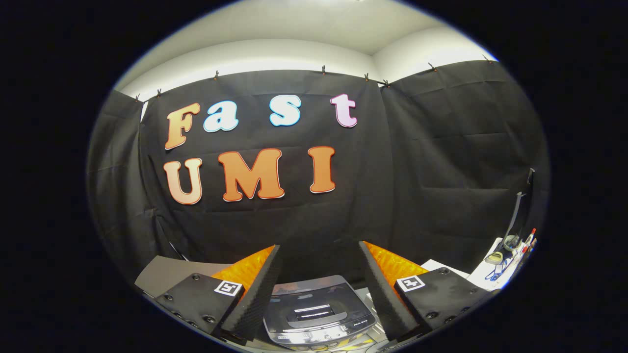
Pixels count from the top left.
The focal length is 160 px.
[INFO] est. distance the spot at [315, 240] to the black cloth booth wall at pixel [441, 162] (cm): 109.2
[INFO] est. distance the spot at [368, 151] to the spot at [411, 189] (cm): 47.3
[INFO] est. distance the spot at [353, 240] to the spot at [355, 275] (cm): 47.4
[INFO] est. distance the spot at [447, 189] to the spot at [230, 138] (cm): 146.5
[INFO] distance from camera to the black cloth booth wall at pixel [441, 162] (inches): 33.3
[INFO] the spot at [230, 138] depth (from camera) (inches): 31.8
